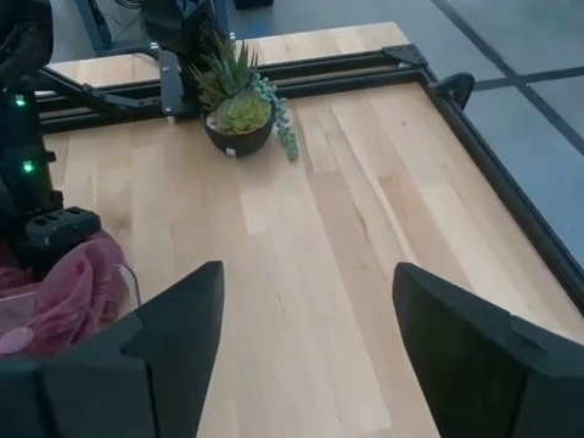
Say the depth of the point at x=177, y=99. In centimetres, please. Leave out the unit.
60.1
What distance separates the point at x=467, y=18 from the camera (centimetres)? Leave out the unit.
262.3
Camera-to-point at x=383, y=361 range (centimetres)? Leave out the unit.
40.4
